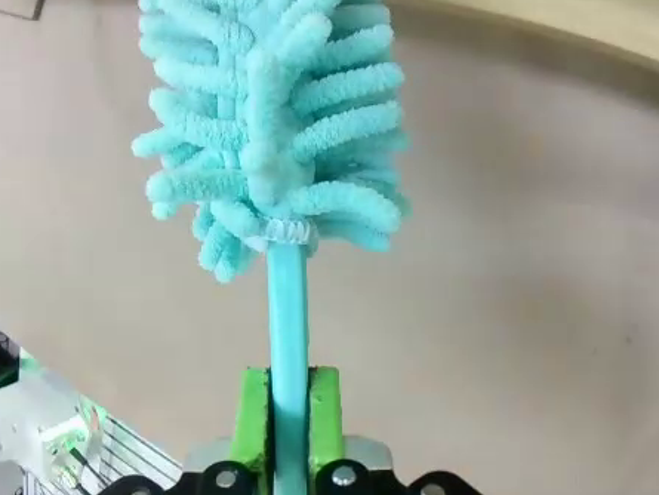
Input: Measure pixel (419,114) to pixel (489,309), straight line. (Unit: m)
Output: 0.153
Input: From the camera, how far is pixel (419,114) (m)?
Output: 0.393
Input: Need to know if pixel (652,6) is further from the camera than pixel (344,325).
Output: No
